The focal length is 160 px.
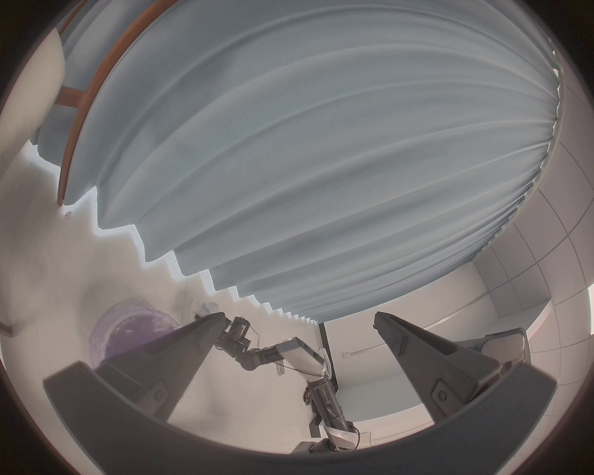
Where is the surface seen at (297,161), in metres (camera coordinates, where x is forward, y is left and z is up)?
(0.308, -0.002, 0.156)

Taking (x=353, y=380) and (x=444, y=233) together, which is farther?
(x=353, y=380)

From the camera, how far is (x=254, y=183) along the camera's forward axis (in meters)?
0.324

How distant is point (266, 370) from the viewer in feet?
2.771

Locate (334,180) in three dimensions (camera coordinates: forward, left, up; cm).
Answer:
(41.0, -10.2, 15.5)

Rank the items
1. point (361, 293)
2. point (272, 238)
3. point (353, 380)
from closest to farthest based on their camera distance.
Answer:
point (272, 238) < point (361, 293) < point (353, 380)

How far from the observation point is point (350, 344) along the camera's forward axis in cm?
203.6

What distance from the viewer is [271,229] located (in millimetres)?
455

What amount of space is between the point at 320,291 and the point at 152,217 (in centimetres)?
100.9

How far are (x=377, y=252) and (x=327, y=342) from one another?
2.089 metres

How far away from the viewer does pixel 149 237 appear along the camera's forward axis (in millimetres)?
368

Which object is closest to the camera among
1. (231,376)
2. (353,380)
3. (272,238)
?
(272,238)

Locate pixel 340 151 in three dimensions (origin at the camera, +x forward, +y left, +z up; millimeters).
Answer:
(295, -89, 174)

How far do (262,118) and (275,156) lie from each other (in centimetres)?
8.1

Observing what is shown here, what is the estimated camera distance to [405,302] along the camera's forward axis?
1996mm

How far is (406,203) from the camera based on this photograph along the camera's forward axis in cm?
52.4

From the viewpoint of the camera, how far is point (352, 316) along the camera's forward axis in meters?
2.206

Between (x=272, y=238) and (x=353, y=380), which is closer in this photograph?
(x=272, y=238)

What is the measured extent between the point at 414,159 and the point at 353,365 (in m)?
2.609

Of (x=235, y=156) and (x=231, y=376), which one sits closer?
(x=235, y=156)

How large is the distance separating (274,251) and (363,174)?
41.5 centimetres

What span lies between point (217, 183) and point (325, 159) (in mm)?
239

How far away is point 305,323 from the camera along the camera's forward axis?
6.093 feet
